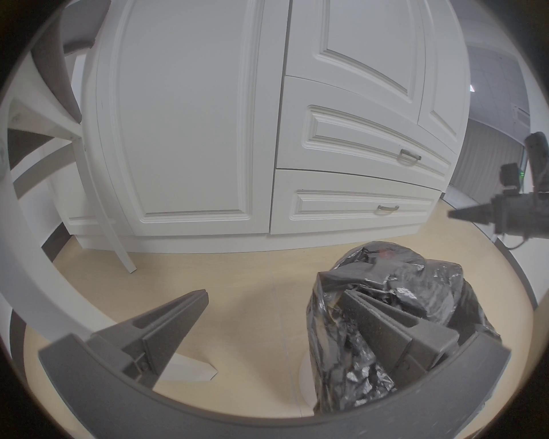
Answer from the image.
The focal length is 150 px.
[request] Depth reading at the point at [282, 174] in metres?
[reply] 0.313 m
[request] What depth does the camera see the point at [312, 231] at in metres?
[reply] 0.430 m
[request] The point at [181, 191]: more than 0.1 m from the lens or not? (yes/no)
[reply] yes
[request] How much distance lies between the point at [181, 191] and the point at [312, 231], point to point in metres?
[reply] 0.361 m
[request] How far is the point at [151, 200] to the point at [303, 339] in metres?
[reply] 0.469 m
